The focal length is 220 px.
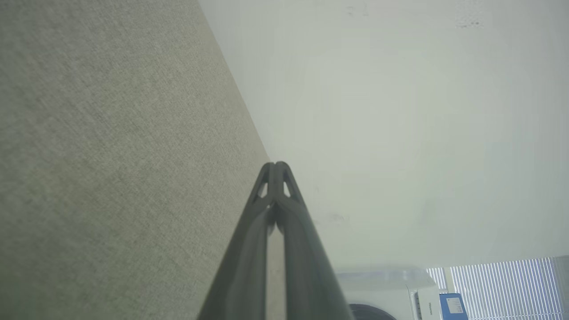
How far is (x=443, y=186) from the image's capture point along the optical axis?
75.4cm

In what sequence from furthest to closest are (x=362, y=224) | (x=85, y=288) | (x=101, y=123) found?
1. (x=362, y=224)
2. (x=101, y=123)
3. (x=85, y=288)

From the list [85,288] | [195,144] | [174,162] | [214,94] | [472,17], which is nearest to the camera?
[85,288]

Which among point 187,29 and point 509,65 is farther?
point 509,65

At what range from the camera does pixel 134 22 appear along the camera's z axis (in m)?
0.189

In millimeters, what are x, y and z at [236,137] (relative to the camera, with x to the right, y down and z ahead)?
(-71, -22, 332)

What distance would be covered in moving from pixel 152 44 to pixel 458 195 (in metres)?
0.988

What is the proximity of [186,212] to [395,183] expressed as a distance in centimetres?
74.4

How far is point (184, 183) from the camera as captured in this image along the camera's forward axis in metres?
0.207

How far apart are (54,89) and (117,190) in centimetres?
7.1

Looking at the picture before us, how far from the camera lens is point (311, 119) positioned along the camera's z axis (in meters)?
0.637

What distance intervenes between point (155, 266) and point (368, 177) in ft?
2.329

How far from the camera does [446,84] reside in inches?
21.70

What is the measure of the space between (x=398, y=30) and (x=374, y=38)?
5.5cm

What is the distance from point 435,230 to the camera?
89.1cm

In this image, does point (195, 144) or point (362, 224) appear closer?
point (195, 144)

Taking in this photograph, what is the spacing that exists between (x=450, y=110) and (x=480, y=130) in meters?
0.128

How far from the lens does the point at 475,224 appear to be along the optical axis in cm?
82.4

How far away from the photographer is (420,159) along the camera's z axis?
0.697 meters

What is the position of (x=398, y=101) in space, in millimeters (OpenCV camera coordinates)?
(313, -136, 589)

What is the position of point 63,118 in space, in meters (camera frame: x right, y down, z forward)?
(-0.129, -0.020, 0.124)

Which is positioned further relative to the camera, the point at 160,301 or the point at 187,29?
the point at 187,29

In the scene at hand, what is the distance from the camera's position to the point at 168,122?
0.204 meters
